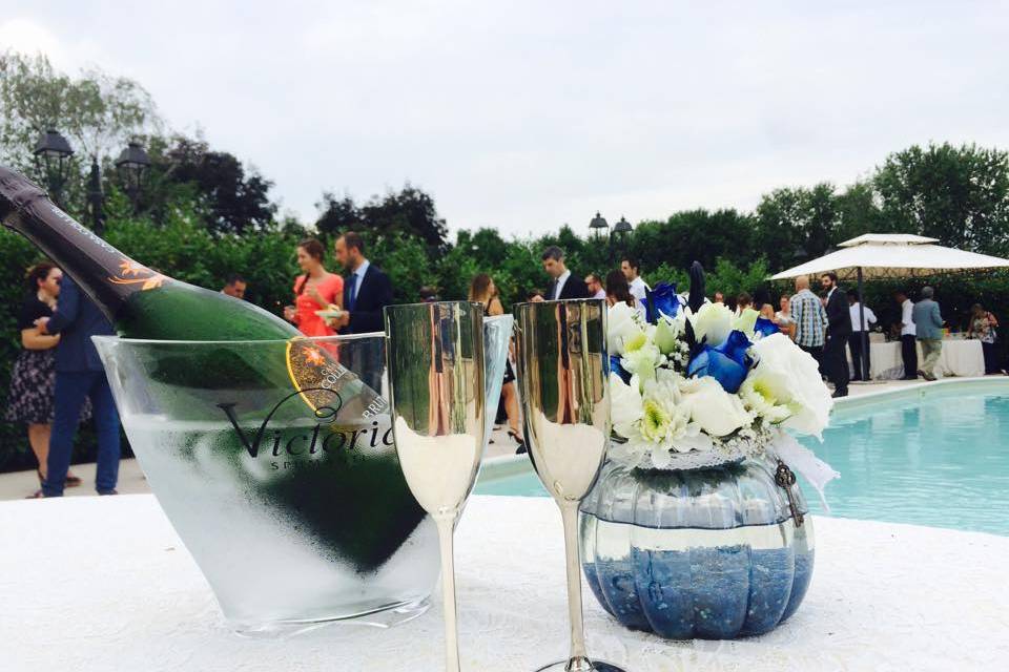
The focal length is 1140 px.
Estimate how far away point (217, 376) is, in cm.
78.2
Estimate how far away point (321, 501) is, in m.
0.797
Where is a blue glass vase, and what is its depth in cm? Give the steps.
Position in the image: (698, 548)
Endpoints: (582, 546), (811, 550)
Span in the image = √((811 − 582)² + (550 − 546)²) = 229 px
Physical span ≈ 15.6 cm
Depth = focal length × physical span ÷ span in the image = 1140 × 15.6 ÷ 229 = 77.7 cm
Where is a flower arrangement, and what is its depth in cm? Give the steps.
Position in the image: (705, 382)
Endpoints: (611, 370), (831, 401)
Span in the image = √((831 − 611)² + (401 − 370)²) = 222 px
Physical span ≈ 15.3 cm
Depth = focal length × physical span ÷ span in the image = 1140 × 15.3 ÷ 222 = 78.6 cm
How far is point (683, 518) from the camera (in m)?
0.772
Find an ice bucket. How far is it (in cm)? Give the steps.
Position in the image: (284, 473)
Endpoints: (95, 337), (426, 605)
Span in the image = √((426 − 95)² + (605 − 337)²) = 426 px
Physical span ≈ 29.8 cm
Depth = focal length × physical span ÷ span in the image = 1140 × 29.8 ÷ 426 = 79.7 cm
